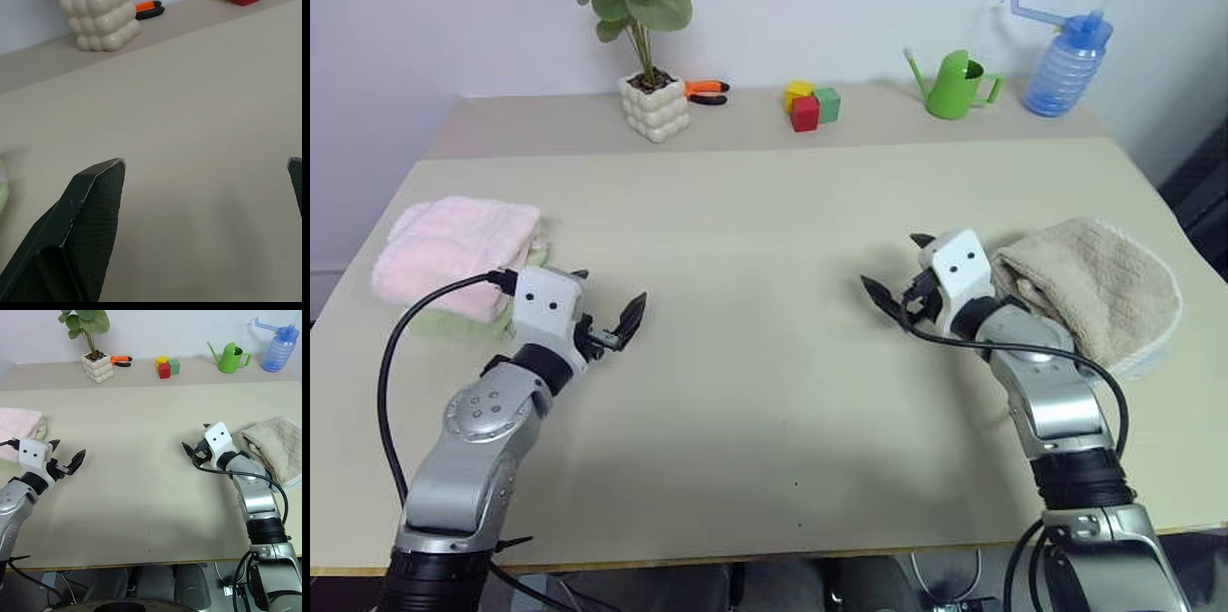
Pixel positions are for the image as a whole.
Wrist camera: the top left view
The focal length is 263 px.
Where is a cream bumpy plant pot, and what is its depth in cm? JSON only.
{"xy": [101, 23], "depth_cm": 38.4}
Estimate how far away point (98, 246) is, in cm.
7.1
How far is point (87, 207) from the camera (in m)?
0.067
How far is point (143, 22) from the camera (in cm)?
49.3
